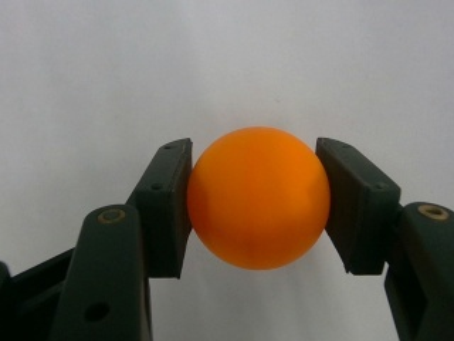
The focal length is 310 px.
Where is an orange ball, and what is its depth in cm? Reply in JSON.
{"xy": [258, 195], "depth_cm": 8.4}
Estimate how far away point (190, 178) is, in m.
0.095
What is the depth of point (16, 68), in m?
0.138
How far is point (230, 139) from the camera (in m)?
0.093
